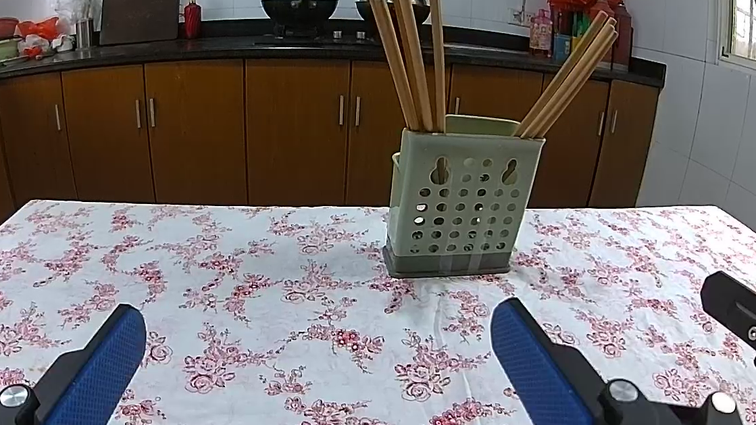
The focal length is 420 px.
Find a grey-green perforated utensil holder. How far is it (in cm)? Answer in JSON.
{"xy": [461, 187], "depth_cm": 35.0}
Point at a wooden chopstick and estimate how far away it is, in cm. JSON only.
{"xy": [386, 28], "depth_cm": 27.3}
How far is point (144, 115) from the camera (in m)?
1.465
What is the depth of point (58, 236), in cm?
41.8
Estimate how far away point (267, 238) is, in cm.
44.0
